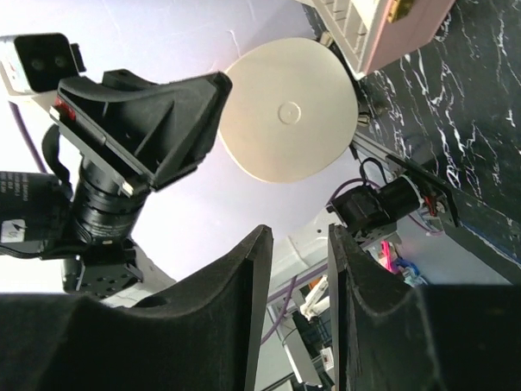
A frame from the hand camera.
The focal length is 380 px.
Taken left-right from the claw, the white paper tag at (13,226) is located 8.9 inches left.
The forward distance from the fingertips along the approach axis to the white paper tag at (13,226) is 3.2 inches.
